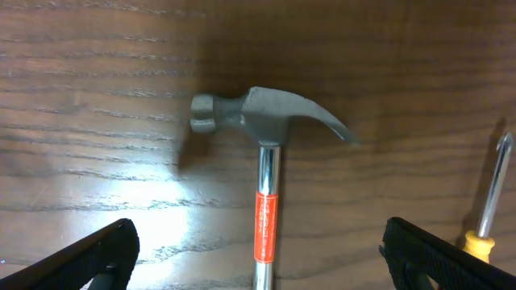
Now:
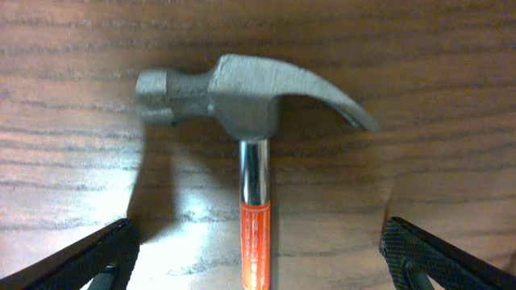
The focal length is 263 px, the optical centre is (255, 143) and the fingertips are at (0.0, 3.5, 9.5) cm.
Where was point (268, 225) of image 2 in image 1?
[276, 211]
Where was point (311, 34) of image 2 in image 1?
[314, 73]
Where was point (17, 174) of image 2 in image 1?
[83, 166]
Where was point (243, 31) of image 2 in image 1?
[266, 68]
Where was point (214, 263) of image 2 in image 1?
[230, 242]
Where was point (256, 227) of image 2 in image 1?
[268, 212]
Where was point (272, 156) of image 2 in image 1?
[282, 159]
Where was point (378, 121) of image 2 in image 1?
[358, 137]
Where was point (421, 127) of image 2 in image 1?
[389, 142]
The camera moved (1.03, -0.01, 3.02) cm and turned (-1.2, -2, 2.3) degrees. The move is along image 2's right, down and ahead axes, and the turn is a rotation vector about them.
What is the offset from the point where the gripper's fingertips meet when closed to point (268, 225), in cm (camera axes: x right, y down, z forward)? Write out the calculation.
Same point in image 1: (276, 211)
Lens distortion: small
Corrected for the turn = (276, 211) rotated by (1.2, 2, -2.3) degrees = (288, 204)
Parallax in y = 204 - 225 = -21 px
Pixels from centre = 204 - 143 = 61 px
Depth = (focal length * move down - pixels from centre * move ahead) / parallax = (263 * (-0.01) - 61 * 3.02) / (-21) = (-2.63 - 184.22) / (-21) = -186.85 / (-21) = 8.9 cm
Right of the camera = (x - centre x) * depth / focal length = (268 - 255) * 8.9 / 263 = 0.4 cm
Down from the camera = (y - centre y) * depth / focal length = (225 - 143) * 8.9 / 263 = 2.8 cm
From the fingertips = (right, down, depth) - fingertips = (0.4, 2.8, 8.9) - (0.0, 3.5, 9.5) = (0.4, -0.7, -0.6) cm
Between the fingers? yes
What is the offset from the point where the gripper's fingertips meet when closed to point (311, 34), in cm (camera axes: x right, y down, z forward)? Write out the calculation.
Same point in image 1: (314, 73)
Lens distortion: small
Corrected for the turn = (314, 73) rotated by (1.2, 2, -2.3) degrees = (321, 64)
Parallax in y = 64 - 34 = 30 px
Pixels from centre = 64 - 143 = -79 px
Depth = (focal length * move down - pixels from centre * move ahead) / parallax = (263 * (-0.01) - (-79) * 3.02) / 30 = (-2.63 - (-238.58)) / 30 = 235.95 / 30 = 7.9 cm
Right of the camera = (x - centre x) * depth / focal length = (311 - 255) * 7.9 / 263 = 1.7 cm
Down from the camera = (y - centre y) * depth / focal length = (34 - 143) * 7.9 / 263 = -3.3 cm
From the fingertips = (right, down, depth) - fingertips = (1.7, -3.3, 7.9) - (0.0, 3.5, 9.5) = (1.7, -6.8, -1.6) cm
Between the fingers? no
